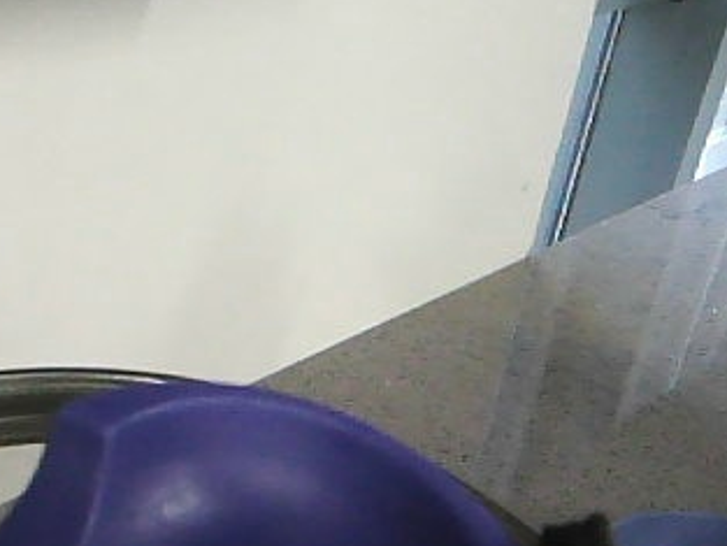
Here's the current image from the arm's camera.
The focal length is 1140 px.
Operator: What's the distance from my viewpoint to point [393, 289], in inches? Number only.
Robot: 29.5
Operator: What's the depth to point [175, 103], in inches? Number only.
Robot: 20.4
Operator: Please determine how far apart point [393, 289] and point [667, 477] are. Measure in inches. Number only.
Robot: 7.9
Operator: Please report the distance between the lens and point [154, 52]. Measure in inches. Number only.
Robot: 19.5
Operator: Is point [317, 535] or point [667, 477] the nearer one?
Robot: point [317, 535]
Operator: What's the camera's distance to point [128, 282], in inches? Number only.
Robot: 21.4
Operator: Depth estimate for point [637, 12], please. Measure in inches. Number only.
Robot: 65.2
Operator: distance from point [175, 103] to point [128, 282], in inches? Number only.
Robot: 3.6
